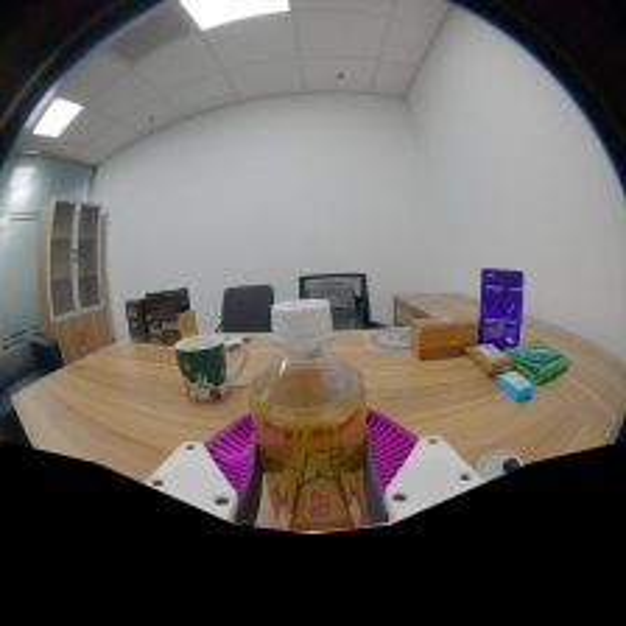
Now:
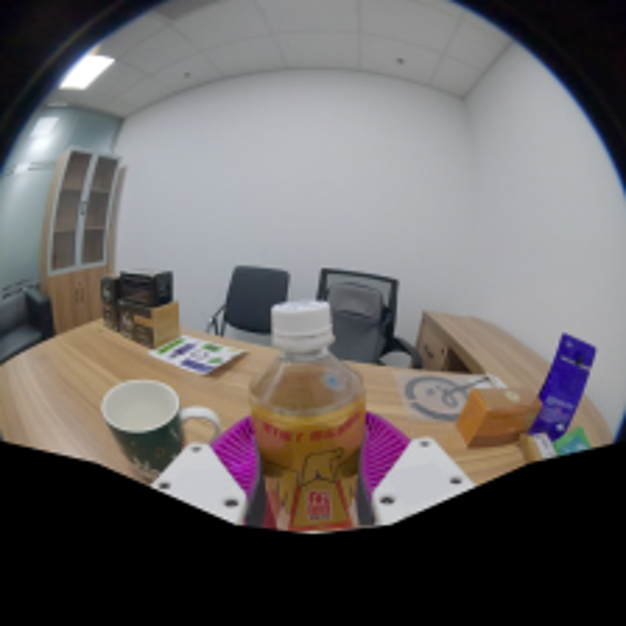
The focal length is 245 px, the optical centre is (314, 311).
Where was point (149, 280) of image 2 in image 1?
[172, 294]
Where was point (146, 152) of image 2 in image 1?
[124, 197]
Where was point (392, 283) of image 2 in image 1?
[361, 277]
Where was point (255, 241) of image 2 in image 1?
[238, 264]
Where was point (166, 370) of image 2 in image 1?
hidden
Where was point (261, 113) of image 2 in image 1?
[224, 148]
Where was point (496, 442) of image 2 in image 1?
[443, 355]
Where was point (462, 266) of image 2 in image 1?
[424, 251]
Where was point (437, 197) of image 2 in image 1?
[390, 195]
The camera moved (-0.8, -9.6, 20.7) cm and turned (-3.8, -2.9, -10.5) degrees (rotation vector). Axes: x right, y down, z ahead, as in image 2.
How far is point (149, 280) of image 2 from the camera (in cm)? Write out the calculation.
Match in image 1: (172, 294)
Lens distortion: too large to triangulate
Depth by eye ≈ 43.1 cm
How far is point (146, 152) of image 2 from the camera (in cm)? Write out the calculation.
Match in image 1: (124, 197)
Lens distortion: too large to triangulate
Depth by eye ≈ 151.8 cm
